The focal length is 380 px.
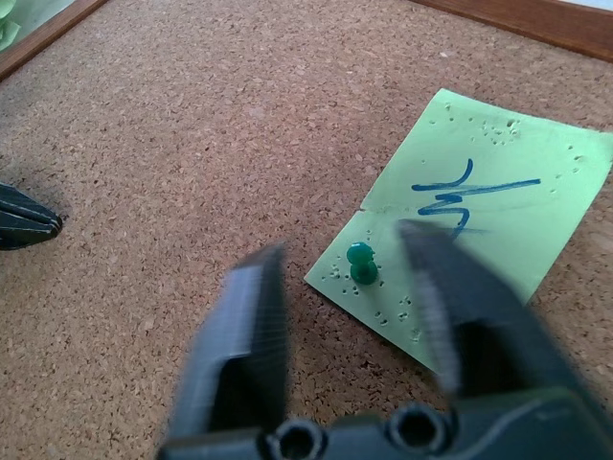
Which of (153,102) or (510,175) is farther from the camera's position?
(153,102)

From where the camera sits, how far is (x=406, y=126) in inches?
5.26

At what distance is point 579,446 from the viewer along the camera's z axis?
0.04m

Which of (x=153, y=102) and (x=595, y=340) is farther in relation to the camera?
(x=153, y=102)

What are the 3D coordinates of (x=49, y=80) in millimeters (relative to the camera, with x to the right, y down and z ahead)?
(-127, -74, 187)

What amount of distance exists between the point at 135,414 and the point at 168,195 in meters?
0.07

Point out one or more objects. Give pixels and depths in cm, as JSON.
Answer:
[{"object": "green note", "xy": [479, 212], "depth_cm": 11.4}, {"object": "green pushpin", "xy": [361, 264], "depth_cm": 10.4}]

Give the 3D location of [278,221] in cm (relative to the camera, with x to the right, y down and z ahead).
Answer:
(-0.8, -0.2, 12.5)

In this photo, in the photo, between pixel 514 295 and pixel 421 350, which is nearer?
pixel 514 295

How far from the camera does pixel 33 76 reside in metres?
0.19

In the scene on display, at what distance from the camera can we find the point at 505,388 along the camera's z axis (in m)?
0.06

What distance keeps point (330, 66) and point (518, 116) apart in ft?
0.24

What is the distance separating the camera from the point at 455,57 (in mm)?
144

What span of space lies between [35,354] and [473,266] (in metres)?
0.13

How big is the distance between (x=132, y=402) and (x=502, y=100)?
0.15m

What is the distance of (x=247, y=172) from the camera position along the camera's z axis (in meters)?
0.14

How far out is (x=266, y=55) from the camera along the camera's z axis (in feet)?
0.54

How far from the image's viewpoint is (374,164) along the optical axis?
0.422 feet
